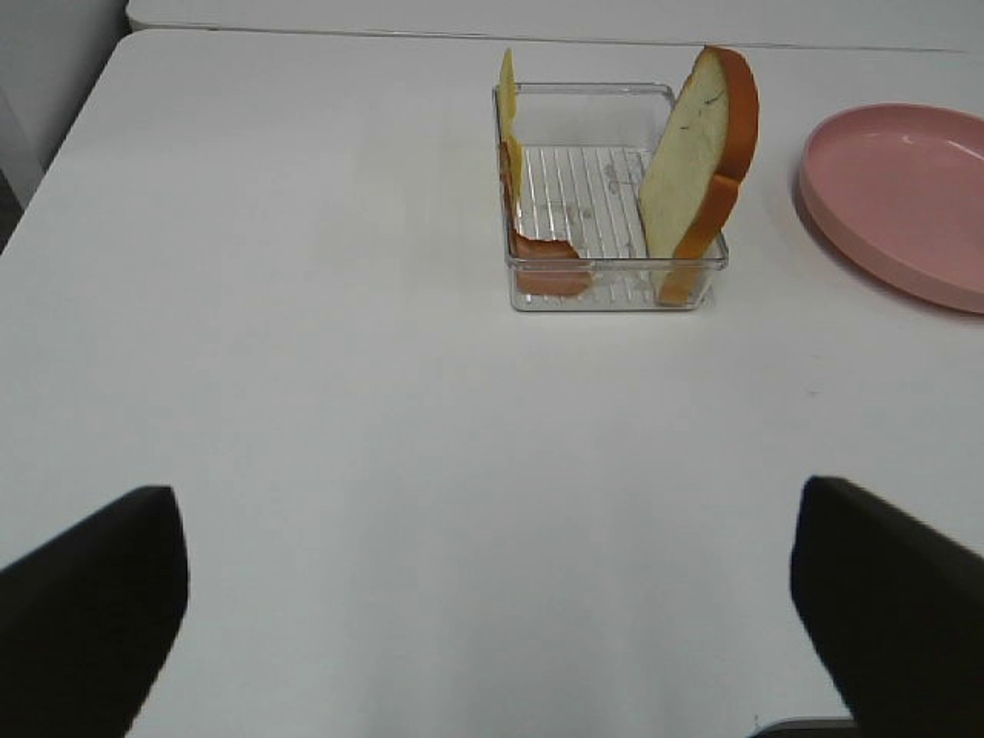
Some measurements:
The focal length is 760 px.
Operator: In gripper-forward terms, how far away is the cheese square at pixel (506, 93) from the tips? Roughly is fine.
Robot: 44 centimeters.
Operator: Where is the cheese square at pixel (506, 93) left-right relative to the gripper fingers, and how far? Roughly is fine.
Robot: Right by 2 centimeters.
